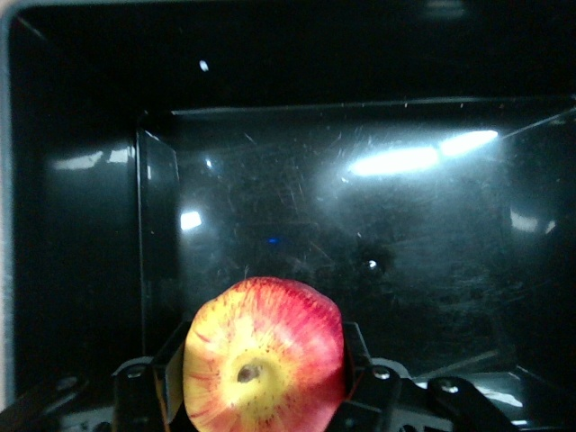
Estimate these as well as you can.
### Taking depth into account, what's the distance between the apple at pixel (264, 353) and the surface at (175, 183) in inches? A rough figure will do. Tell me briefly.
Best guess: 6 inches.

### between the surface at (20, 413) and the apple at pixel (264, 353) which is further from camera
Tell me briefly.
The apple at pixel (264, 353) is deeper.

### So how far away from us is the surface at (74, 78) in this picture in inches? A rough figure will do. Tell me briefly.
Depth: 6 inches.

